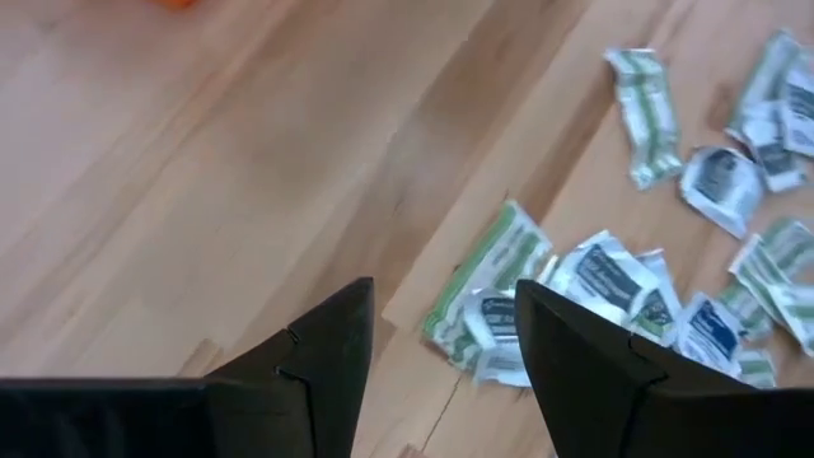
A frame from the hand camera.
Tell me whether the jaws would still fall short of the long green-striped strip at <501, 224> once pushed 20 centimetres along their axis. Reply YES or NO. NO.
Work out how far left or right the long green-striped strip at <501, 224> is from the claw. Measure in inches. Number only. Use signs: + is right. 1.4
